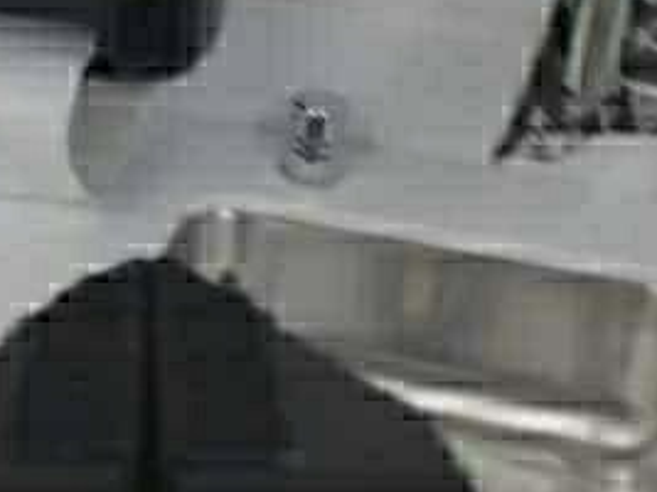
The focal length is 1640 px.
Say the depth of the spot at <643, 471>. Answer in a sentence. The distance between the lens and the spot at <643, 471> is 41.6 inches.
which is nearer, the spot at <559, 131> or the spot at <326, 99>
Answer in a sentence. When the spot at <559, 131> and the spot at <326, 99> are compared by distance to the camera, the closer is the spot at <559, 131>.
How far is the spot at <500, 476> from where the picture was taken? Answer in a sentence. The camera sees the spot at <500, 476> at a depth of 42.1 inches.
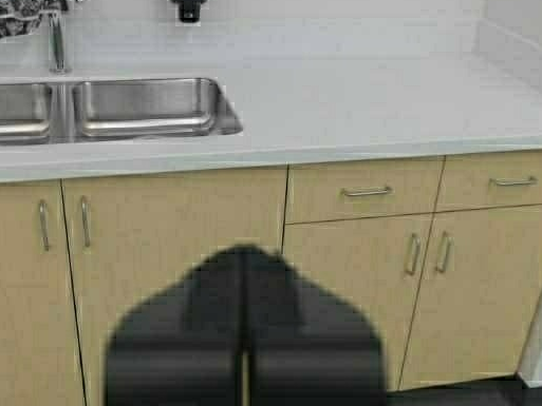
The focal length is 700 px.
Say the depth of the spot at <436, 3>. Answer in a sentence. The distance between the lens and the spot at <436, 3> is 73.8 inches.
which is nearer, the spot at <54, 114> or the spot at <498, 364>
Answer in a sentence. When the spot at <54, 114> and the spot at <498, 364> are compared by distance to the camera, the closer is the spot at <54, 114>.
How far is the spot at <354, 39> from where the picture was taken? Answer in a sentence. The camera sees the spot at <354, 39> at a depth of 73.3 inches.
